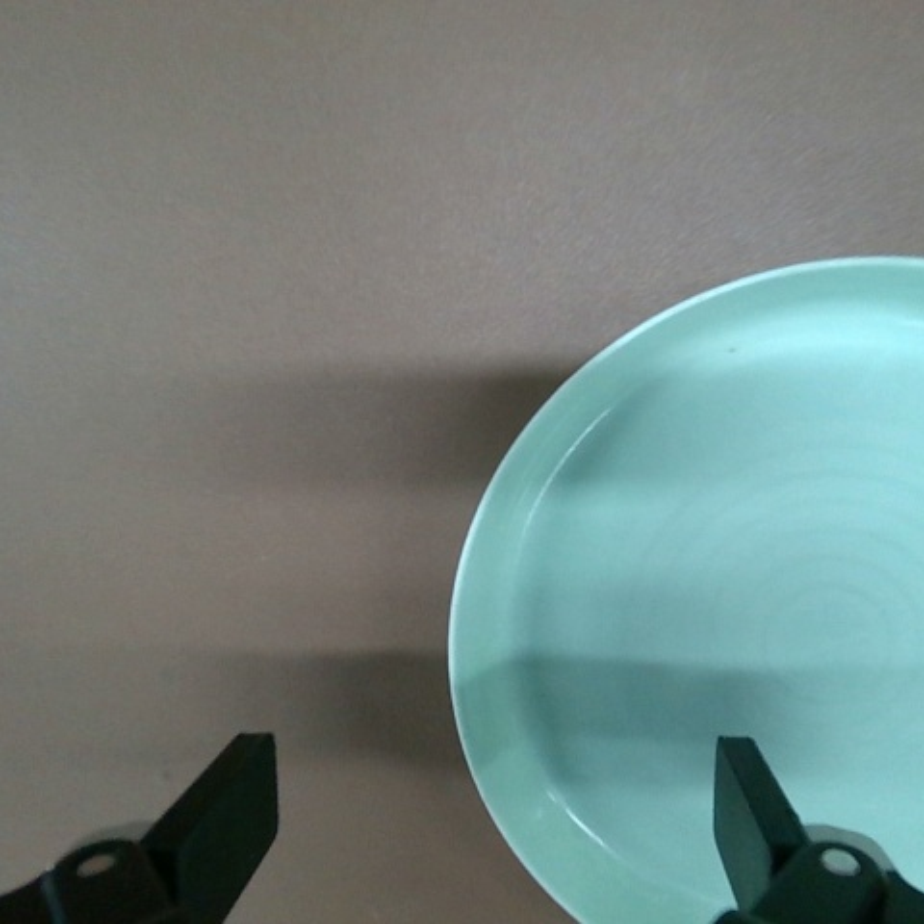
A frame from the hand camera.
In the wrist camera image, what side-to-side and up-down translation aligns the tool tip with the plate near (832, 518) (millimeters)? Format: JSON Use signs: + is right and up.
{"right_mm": 80, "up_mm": 49}

